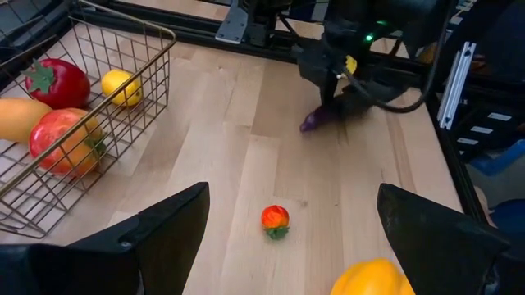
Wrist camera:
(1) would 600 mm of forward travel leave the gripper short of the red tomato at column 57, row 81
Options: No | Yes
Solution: No
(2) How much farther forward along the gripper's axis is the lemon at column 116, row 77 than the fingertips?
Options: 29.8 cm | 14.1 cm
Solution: 29.8 cm
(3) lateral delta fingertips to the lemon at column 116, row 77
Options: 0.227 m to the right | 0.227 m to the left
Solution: 0.227 m to the left
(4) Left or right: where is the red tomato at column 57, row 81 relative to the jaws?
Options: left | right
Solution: left
